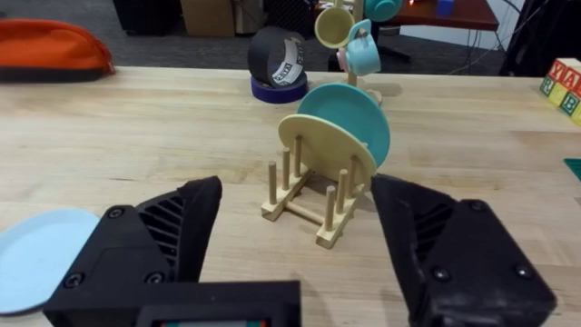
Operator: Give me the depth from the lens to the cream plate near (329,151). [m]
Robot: I'd estimate 0.342 metres.
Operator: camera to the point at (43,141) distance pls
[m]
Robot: Its depth is about 0.473 metres.
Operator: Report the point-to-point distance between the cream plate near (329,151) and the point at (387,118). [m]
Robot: They're about 0.212 metres apart.
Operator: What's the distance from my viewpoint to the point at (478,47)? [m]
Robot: Somewhere near 2.809 metres.
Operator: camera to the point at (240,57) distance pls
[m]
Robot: About 2.797 metres from the camera.
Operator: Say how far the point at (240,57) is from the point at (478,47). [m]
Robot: roughly 2.021 metres
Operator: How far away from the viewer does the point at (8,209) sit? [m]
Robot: 0.376 metres.
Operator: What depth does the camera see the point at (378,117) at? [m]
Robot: Looks like 0.339 metres.
